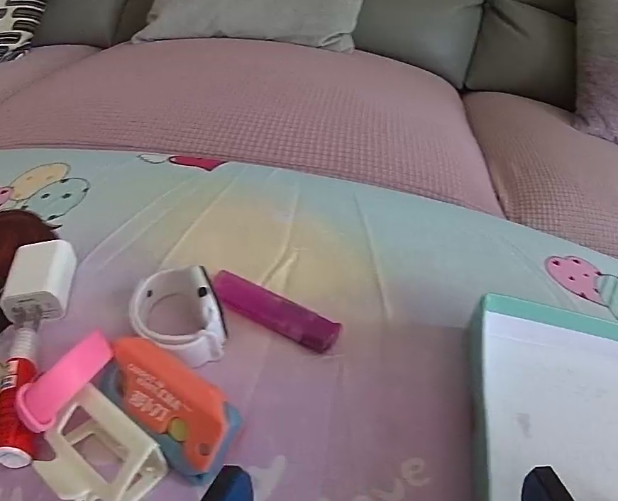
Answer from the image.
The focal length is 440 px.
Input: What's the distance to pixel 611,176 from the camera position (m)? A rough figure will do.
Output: 0.51m
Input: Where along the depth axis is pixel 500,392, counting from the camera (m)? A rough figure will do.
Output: 0.21m
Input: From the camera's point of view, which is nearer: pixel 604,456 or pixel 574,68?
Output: pixel 604,456
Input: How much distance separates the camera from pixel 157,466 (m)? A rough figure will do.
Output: 0.17m
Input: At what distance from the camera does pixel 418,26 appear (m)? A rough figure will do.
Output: 0.79m
